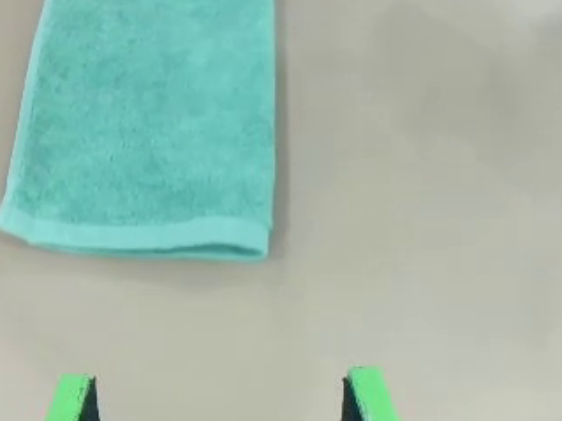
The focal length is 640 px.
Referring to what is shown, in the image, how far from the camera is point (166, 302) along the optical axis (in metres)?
0.38

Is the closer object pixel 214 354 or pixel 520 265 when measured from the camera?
pixel 214 354

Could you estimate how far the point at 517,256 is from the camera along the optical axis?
410 mm

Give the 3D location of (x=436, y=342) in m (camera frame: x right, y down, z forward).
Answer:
(0.096, 0.080, 0.381)

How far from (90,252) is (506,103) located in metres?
0.32

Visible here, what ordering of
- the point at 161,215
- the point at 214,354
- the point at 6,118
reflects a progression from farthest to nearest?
the point at 6,118 → the point at 161,215 → the point at 214,354

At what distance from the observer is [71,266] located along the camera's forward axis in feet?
1.26

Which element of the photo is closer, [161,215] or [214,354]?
[214,354]

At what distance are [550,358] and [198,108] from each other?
0.29 m

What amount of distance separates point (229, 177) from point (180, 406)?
0.15 m

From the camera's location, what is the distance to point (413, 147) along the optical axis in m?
0.44

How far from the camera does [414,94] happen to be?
458 millimetres

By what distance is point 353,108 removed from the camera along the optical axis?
44.8cm

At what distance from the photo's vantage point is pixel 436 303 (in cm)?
39.2

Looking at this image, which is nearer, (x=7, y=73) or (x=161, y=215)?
(x=161, y=215)

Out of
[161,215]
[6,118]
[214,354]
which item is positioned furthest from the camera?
[6,118]

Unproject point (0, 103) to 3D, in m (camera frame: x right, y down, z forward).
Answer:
(-0.203, -0.080, 0.431)

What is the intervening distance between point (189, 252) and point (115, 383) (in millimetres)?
92

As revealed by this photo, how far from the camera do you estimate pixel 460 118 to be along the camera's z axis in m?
0.45

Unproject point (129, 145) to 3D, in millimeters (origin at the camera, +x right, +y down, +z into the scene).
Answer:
(-99, -43, 412)

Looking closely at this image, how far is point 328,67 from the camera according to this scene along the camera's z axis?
18.18 inches
